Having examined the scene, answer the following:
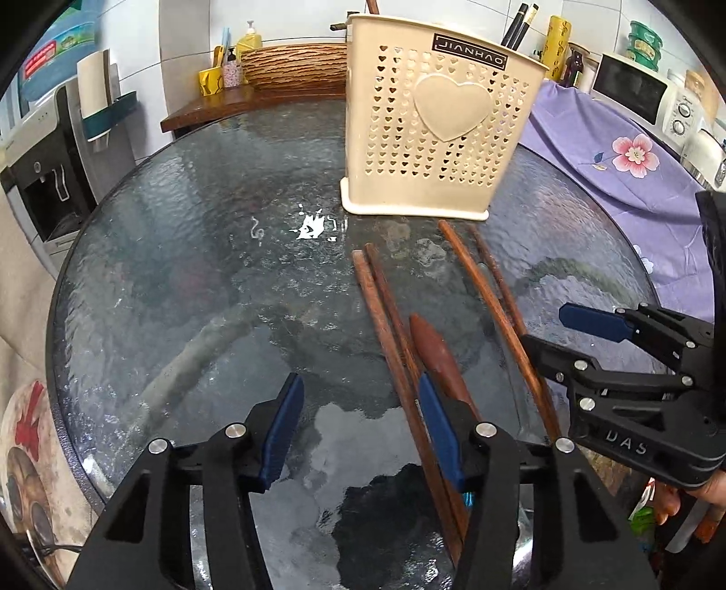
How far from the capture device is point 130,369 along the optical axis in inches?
4.81

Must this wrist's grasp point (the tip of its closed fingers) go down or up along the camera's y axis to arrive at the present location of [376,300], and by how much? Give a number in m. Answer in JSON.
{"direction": "up", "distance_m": 0.038}

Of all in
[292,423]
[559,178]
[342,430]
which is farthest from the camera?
[559,178]

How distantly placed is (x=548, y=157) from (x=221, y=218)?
793 mm

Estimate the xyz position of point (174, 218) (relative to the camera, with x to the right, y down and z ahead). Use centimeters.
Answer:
(-17.6, -8.1, 20.7)

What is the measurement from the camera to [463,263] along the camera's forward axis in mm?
191

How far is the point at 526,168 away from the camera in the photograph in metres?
0.36

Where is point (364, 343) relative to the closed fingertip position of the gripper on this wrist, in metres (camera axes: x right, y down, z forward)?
(0.001, -0.014, 0.020)

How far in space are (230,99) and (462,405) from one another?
86.2cm

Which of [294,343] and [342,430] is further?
[294,343]

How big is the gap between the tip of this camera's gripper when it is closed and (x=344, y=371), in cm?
1.3

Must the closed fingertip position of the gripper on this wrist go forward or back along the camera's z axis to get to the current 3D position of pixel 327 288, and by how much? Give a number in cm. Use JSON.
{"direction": "forward", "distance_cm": 4.0}

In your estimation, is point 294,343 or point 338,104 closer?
point 294,343

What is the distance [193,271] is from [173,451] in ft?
0.47

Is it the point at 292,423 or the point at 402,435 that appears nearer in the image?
the point at 292,423

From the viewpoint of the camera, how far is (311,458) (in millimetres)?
112

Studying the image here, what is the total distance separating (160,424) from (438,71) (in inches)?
10.22

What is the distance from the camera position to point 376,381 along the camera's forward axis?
13.8 cm

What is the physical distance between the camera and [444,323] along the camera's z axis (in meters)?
0.16

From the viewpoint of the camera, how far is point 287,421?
9.0cm

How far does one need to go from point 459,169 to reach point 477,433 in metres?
0.19

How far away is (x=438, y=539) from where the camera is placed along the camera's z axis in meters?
0.09

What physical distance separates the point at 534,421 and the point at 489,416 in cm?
3.1

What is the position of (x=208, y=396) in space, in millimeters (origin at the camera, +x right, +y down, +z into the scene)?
(-79, 47, 122)

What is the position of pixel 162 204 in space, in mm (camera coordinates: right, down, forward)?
(-210, -105, 222)

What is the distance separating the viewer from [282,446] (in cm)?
8.0

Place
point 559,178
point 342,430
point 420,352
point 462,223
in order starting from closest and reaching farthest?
point 342,430 → point 420,352 → point 462,223 → point 559,178
